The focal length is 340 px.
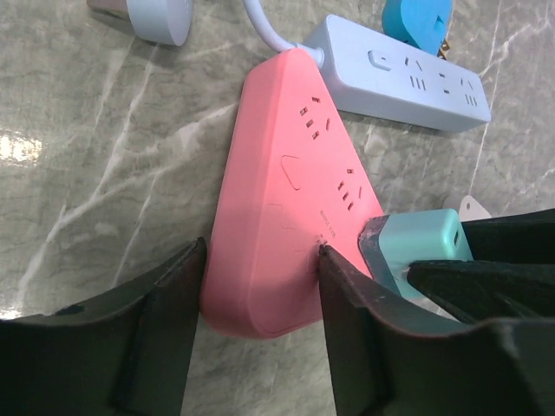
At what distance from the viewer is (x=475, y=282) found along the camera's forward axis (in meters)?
0.142

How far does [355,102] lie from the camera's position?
0.198 meters

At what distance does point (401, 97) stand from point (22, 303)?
215 mm

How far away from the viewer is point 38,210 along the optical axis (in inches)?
5.14

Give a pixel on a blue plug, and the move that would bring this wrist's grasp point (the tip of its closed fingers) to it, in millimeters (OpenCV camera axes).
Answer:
(417,21), offset (108, -155, 94)

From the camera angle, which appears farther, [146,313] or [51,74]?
[51,74]

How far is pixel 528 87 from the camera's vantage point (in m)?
0.402

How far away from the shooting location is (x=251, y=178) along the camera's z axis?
0.138 metres

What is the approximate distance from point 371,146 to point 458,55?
0.508 feet

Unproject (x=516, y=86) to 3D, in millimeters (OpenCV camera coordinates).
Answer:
(274, -141, 382)

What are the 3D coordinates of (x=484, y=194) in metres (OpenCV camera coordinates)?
(0.210, -0.016, 0.339)

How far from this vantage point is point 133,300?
8.2 centimetres

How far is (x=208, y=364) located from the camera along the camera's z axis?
172 mm

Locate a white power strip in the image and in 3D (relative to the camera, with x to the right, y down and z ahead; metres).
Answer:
[407, 74], at (0.082, -0.085, 0.210)

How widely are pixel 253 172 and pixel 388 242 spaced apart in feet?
0.265

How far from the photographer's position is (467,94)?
25.4 cm

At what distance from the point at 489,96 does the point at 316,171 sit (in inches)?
11.41

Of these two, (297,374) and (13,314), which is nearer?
(13,314)

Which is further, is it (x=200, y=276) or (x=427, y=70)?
(x=427, y=70)
